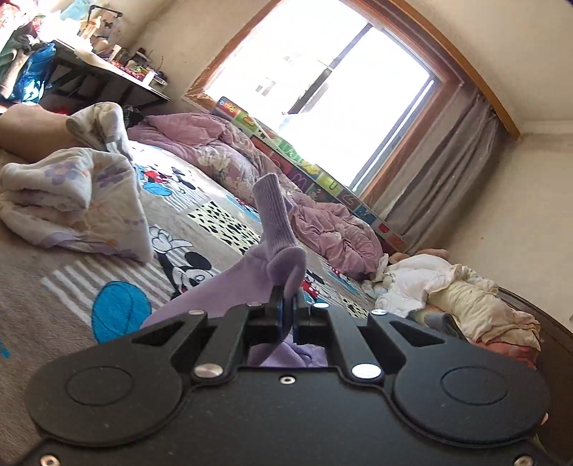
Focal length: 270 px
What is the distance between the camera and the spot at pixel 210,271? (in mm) 505mm
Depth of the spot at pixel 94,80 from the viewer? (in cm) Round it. 136cm
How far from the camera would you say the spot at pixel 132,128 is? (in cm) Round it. 128cm
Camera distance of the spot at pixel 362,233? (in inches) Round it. 63in
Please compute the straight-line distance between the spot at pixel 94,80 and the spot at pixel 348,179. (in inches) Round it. 83in
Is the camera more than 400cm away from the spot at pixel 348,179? no
